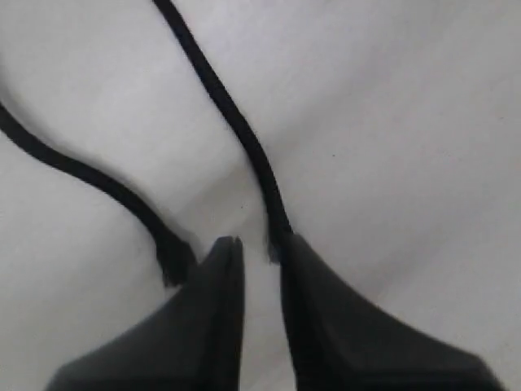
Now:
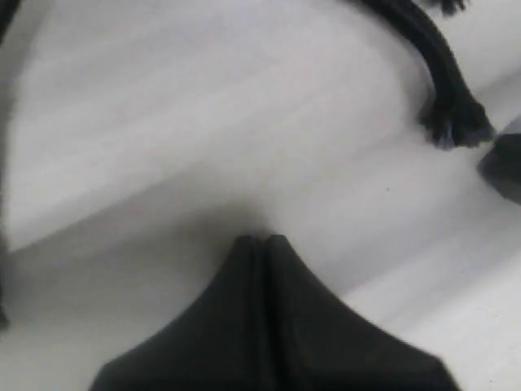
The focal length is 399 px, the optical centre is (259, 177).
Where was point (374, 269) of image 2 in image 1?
[337, 214]
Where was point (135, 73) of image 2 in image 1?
[141, 128]
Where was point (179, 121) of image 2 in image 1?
[170, 146]
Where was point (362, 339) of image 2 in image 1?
on the gripper
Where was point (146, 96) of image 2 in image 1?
[149, 137]
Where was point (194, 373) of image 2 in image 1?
on the gripper
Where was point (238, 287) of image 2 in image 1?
on the gripper
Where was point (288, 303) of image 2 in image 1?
on the gripper
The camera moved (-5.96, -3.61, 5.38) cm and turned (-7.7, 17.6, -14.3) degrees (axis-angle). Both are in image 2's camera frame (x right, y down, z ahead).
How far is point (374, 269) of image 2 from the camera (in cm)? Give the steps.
In image 1: (337, 214)
Lens distortion: small
Corrected for the turn = (337, 214) rotated by (7.7, -17.6, 14.3) degrees = (210, 163)
Shift in x = 210 - 374 = -164 px
Pixels from centre = 210 - 259 = -49 px
Depth = (focal length · move right - pixels from centre · move ahead) / shift = (399 · (-5.96) - (-49) · 5.38) / (-164) = (-2378.04 - (-263.62)) / (-164) = -2114.42 / (-164) = 12.9 cm
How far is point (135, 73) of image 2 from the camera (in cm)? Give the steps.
In image 1: (141, 128)
Lens distortion: small
Corrected for the turn = (141, 128) rotated by (7.7, -17.6, 14.3) degrees = (11, 10)
Shift in x = 11 - 135 = -124 px
Pixels from centre = 11 - 259 = -248 px
Depth = (focal length · move right - pixels from centre · move ahead) / shift = (399 · (-5.96) - (-248) · 5.38) / (-124) = (-2378.04 - (-1334.24)) / (-124) = -1043.8 / (-124) = 8.4 cm
